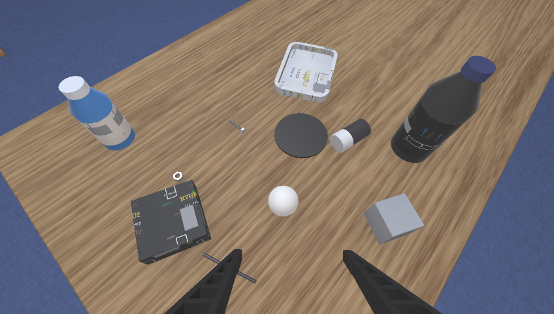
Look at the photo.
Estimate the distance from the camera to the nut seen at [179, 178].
About 38.7cm.

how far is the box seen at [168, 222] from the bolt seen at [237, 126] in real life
Just about 19.0cm.

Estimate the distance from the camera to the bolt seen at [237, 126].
The camera is 43.9cm from the bolt seen at [237, 126].

